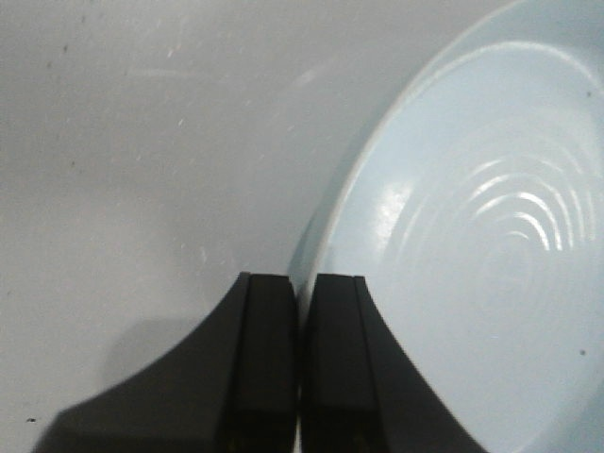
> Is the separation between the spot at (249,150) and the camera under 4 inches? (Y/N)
N.
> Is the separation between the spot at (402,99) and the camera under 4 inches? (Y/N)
N.
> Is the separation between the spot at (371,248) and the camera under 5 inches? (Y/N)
N.
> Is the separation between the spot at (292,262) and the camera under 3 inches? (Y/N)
N.
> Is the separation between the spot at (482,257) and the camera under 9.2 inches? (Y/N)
Y.
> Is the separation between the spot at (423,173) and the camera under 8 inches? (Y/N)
Y.
